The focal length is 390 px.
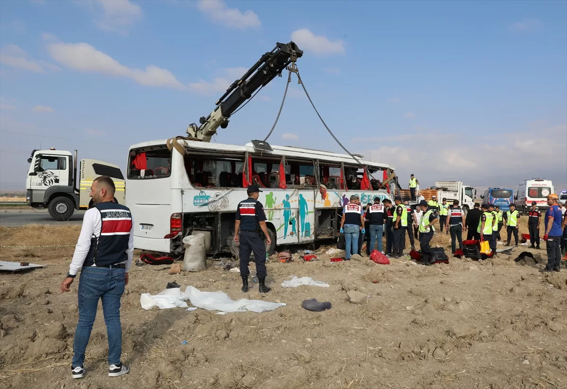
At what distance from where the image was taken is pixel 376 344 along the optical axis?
421 cm

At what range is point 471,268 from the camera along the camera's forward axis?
8.63 meters

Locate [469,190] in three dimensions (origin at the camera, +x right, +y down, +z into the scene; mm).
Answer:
(14247, -343, 29922)

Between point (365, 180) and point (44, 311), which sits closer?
point (44, 311)

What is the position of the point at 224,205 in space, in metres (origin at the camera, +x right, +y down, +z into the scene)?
(-1.35, 0.24, 8.97)

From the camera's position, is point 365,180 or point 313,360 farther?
point 365,180

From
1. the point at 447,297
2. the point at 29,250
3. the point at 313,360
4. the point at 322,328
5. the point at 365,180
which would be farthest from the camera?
the point at 365,180

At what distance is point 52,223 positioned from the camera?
1633 cm

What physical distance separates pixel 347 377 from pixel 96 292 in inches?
90.7

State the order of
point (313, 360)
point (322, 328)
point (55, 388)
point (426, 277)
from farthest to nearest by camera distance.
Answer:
point (426, 277) > point (322, 328) > point (313, 360) > point (55, 388)

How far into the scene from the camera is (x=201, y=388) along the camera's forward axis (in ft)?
10.7

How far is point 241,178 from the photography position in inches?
375

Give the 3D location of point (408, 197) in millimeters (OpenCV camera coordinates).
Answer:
(5128, 107, 16062)

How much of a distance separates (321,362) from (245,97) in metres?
8.67

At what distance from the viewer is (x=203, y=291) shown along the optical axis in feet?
19.7

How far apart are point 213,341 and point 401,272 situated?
498cm

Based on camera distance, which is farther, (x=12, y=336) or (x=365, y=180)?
(x=365, y=180)

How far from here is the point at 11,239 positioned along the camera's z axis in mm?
11633

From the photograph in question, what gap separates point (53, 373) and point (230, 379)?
158 centimetres

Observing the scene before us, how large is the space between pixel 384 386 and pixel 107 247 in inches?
104

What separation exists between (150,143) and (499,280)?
7798mm

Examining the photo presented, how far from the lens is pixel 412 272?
8055mm

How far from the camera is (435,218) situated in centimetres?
947
